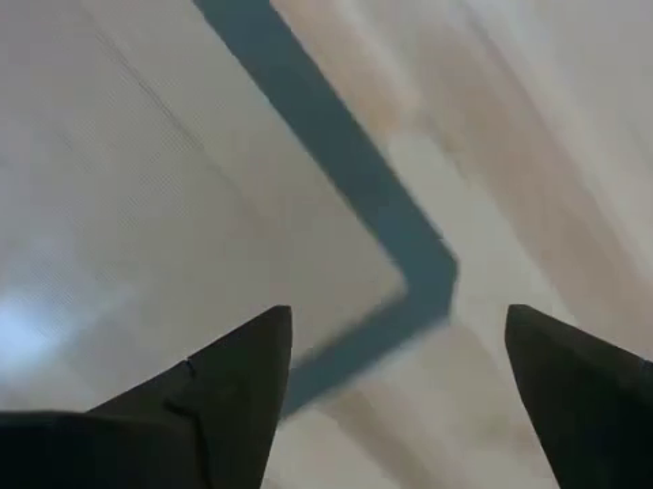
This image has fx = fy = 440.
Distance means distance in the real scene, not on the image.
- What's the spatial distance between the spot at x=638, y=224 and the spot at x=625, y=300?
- 1.5 inches
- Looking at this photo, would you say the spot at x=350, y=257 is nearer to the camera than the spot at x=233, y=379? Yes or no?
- No
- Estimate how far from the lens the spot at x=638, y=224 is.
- 7.5 inches
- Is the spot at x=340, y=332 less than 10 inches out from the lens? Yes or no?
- Yes
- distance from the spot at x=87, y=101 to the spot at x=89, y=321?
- 4.2 inches
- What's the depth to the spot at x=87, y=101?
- 7.7 inches
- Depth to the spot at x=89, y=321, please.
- 9.0 inches
